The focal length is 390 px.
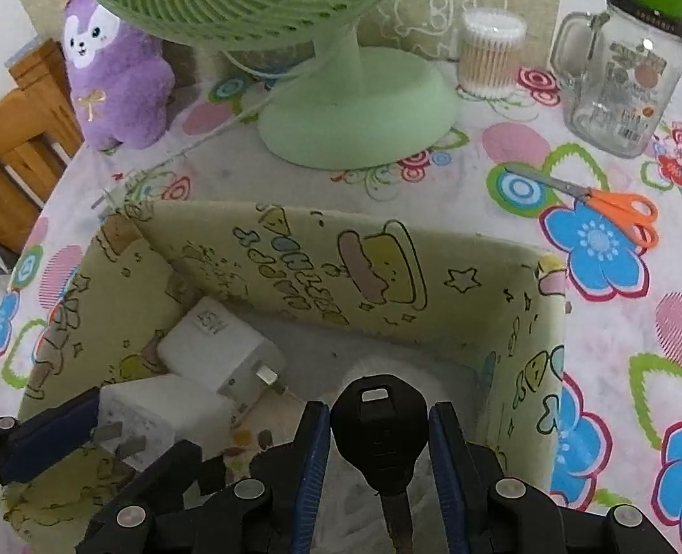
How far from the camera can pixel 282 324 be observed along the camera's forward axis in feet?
0.70

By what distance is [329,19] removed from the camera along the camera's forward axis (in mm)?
181

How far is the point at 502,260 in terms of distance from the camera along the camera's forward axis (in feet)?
0.42

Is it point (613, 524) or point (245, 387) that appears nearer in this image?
point (613, 524)

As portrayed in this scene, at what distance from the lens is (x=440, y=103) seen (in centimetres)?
29.8

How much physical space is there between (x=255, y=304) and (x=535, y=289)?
5.43 inches

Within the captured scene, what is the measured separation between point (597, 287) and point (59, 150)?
0.73m

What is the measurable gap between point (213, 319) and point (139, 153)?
26.6 cm

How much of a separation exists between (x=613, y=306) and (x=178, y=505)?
0.25m

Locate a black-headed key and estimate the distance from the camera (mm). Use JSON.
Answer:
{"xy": [379, 437], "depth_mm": 115}

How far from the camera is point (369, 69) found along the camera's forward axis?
31.7 cm

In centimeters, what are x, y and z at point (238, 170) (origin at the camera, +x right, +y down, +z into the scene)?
(-8.5, -8.9, 31.0)

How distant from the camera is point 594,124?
25.7 cm

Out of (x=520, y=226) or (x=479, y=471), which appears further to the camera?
(x=520, y=226)

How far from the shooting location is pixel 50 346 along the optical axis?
136 millimetres

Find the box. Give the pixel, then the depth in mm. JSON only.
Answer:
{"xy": [356, 261], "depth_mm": 150}

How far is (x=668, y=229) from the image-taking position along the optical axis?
22.2cm

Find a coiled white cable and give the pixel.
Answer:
[356, 549]

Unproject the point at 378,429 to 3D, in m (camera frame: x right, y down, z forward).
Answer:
(0.011, 0.047, 0.115)

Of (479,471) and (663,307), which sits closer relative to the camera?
(479,471)
